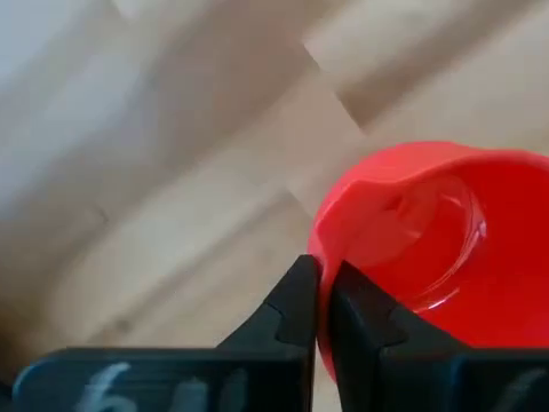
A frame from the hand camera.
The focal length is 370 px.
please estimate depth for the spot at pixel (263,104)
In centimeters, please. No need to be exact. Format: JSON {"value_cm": 15}
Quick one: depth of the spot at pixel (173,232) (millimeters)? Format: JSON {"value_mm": 169}
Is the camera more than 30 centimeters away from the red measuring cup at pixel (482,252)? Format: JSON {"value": false}
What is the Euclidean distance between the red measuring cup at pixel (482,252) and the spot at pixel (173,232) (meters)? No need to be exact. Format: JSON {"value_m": 0.13}
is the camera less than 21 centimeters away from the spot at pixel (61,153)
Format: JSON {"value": true}
